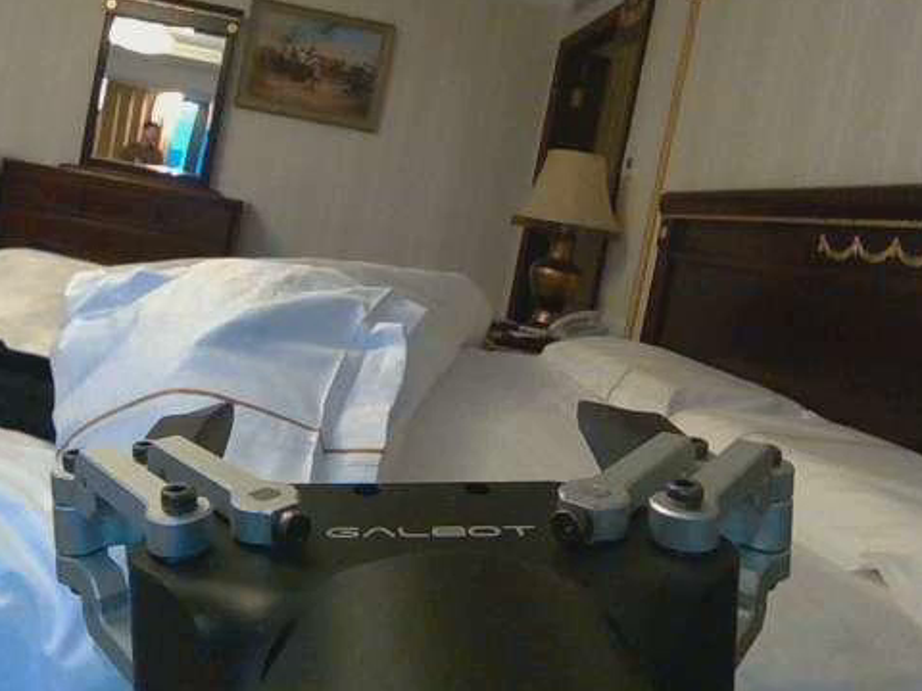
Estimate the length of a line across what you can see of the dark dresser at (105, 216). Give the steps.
Physical size ~ 111.5 cm
Opposite edges: (0, 202), (236, 235)
Size in pixels = sqrt((236 - 0)**2 + (235 - 202)**2) = 238 px
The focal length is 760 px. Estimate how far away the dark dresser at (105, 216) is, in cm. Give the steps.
Distance = focal length * physical size / size in pixels = 760 * 111.5 / 238 = 356.1 cm
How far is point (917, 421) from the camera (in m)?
1.450
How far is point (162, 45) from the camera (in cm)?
404.5
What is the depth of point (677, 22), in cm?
286.7
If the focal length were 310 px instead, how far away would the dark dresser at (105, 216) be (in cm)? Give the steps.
Distance = focal length * physical size / size in pixels = 310 * 111.5 / 238 = 145.2 cm
